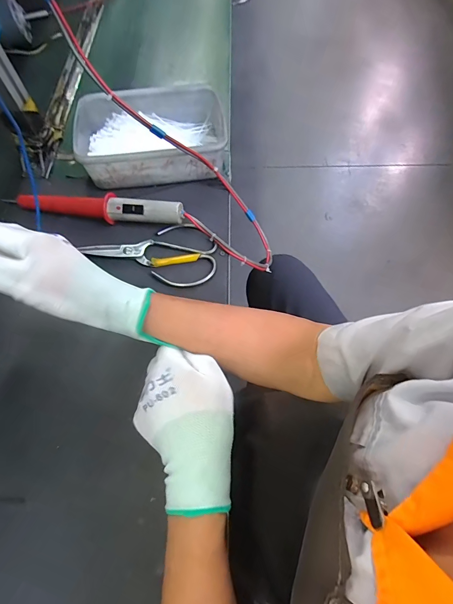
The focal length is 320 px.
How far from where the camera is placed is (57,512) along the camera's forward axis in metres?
0.331

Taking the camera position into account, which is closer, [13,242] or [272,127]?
[13,242]

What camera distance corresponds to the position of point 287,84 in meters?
1.730

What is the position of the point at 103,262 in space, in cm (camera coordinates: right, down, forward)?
(-17.2, -5.6, 45.6)

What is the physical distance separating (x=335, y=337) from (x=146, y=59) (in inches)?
27.01

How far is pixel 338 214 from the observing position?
140.9cm

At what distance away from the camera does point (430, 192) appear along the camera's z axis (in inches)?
58.75

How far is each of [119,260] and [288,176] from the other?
1.177 meters

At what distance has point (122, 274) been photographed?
0.455 metres

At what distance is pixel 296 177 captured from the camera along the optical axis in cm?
144.1

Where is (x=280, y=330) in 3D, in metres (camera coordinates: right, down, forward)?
(0.055, 0.028, 0.328)

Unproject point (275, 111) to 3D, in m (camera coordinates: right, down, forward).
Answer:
(0.265, -1.032, 1.757)

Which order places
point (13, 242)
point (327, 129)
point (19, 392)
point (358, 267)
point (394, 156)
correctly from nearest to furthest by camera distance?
point (13, 242), point (19, 392), point (358, 267), point (394, 156), point (327, 129)

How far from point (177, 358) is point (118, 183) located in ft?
1.091

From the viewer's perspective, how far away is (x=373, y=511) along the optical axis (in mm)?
201

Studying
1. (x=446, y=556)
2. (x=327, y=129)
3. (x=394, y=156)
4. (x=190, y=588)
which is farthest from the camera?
(x=327, y=129)

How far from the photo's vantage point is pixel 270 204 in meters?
1.370

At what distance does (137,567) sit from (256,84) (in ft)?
6.525

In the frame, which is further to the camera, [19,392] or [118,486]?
[19,392]

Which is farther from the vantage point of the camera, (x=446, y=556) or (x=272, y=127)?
(x=272, y=127)

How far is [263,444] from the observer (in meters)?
0.466

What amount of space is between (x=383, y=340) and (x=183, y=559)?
0.226 m

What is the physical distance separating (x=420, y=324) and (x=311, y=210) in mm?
1250
